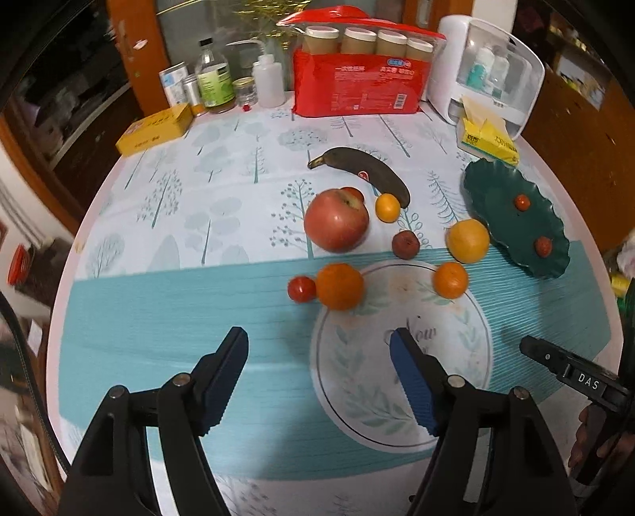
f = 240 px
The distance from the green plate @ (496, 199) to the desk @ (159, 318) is 51.1cm.
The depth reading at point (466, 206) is 30.6cm.
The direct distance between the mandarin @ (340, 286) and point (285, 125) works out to 35.3cm.
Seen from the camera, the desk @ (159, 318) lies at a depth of 23.2cm.
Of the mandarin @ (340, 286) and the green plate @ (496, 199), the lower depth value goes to the mandarin.
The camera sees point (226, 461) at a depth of 16.6cm.
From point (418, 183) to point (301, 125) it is 24.2cm.
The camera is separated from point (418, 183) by 32.5cm.
